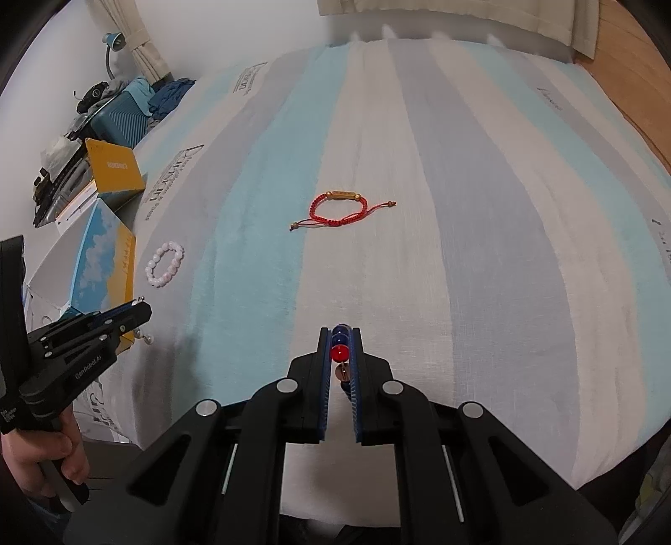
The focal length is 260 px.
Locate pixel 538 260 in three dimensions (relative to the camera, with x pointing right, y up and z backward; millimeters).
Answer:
(221, 15, -229)

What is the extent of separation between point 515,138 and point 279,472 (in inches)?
21.18

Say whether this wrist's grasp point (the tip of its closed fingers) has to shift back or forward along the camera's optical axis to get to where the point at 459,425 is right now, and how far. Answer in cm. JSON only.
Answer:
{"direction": "back", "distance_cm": 7.1}

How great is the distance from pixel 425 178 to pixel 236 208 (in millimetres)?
265

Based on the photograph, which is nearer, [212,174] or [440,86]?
[212,174]

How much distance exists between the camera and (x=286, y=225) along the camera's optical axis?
305 millimetres

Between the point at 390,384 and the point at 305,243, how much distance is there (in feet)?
0.748

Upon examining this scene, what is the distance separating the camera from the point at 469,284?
0.233 metres

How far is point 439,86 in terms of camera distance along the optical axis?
488mm

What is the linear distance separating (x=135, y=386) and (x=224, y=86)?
102.5 cm

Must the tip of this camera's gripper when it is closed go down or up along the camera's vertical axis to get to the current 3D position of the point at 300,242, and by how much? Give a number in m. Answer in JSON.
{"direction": "up", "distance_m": 0.071}

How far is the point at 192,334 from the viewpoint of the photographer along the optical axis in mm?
257

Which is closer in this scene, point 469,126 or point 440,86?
point 469,126

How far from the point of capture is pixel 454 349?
0.208 meters

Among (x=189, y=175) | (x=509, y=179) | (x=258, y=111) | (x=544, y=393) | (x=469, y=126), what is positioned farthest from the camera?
(x=258, y=111)

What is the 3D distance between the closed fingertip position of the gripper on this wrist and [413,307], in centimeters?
12.2

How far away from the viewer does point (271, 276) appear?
27.3 centimetres

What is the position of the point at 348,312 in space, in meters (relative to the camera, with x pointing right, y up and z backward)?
(0.006, -0.037, -0.241)

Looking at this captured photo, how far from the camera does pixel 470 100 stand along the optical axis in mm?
438

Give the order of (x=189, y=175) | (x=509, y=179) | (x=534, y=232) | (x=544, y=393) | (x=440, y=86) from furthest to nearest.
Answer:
(x=440, y=86) → (x=189, y=175) → (x=509, y=179) → (x=534, y=232) → (x=544, y=393)

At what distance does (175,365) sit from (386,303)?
24.8 centimetres

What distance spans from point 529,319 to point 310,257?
0.238 m

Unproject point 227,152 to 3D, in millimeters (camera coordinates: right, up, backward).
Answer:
(-234, 248, -453)

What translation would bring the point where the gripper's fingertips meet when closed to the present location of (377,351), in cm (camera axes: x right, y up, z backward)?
(3.0, -3.2, -9.1)

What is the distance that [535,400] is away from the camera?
0.547 ft

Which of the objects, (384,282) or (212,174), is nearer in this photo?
(384,282)

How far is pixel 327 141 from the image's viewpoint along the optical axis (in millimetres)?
401
